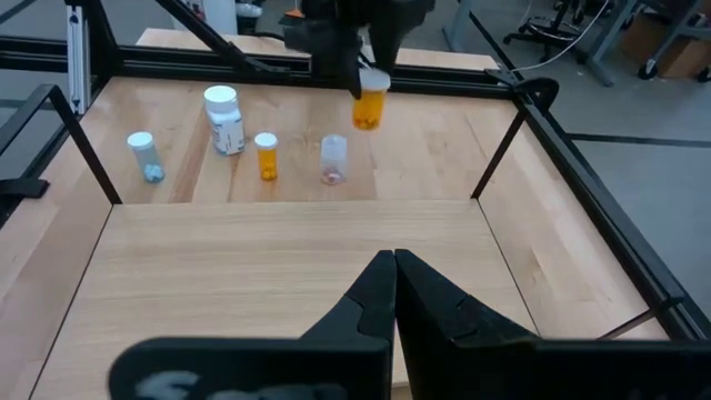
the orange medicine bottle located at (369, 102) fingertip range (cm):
37
